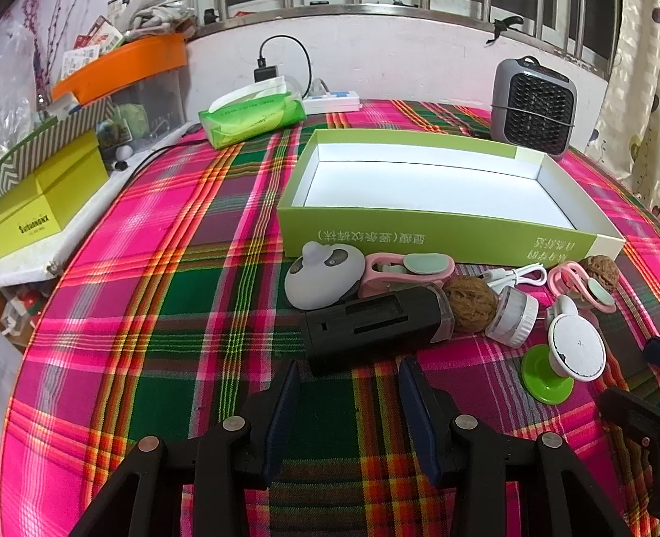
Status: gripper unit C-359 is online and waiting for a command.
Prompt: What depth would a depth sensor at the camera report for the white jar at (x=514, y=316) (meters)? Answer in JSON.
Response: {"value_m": 0.112}

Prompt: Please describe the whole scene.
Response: A table covered with a bright plaid cloth holds an empty, shallow green and white box with a row of small objects in front of it. Black gripper jaws reach in from the bottom edge. Behind are a pack of tissues, a small grey heater-like device and a white wall, with storage boxes off to the left.

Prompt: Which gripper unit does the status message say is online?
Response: The gripper unit that is online is C-359.

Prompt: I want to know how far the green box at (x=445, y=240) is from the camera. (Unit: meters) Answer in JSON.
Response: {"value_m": 0.155}

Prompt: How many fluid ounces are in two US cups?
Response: 16 fluid ounces

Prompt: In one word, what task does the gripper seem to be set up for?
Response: Sorting

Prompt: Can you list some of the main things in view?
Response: Open box, walnuts, small heater, tissue pack, black gadget, pink-handled items

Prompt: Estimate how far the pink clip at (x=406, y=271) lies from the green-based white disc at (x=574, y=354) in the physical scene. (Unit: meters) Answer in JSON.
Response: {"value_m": 0.088}

